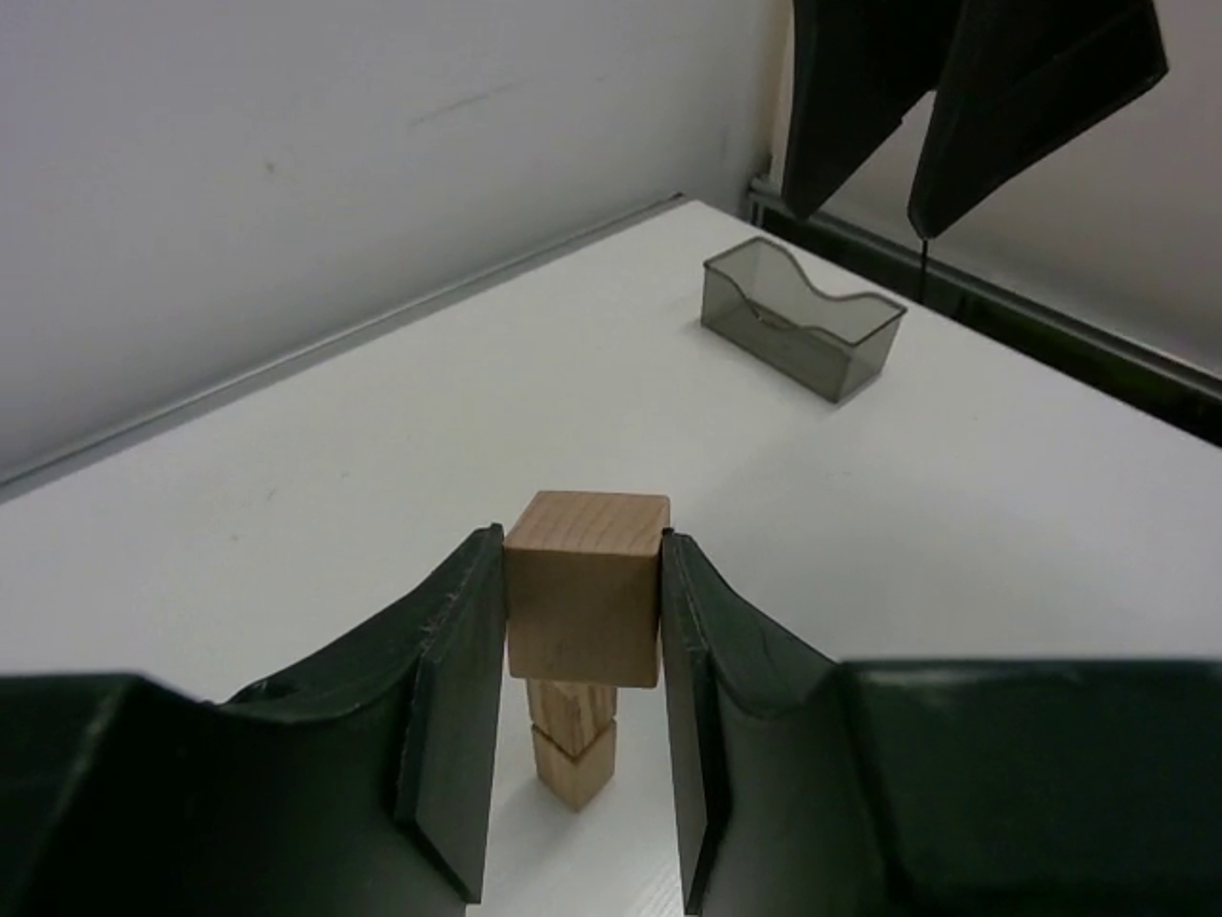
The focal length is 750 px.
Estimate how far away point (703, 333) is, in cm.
68.4
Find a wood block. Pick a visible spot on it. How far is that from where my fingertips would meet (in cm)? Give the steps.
Where the fingertips would meet: at (584, 552), depth ≈ 14.9 cm
Wood block: at (583, 553), depth ≈ 13.6 cm
Ahead = object depth - fingertip depth = 13.6 - 14.9 = -1.3 cm
Right of the fingertips ≈ 0.0 cm
Down from the fingertips ≈ -0.2 cm
Distance = √(ahead² + right² + down²) = √((-1.3)² + 0.0² + (-0.2)²) = 1.3 cm
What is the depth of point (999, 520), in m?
0.530
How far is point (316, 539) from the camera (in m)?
0.501
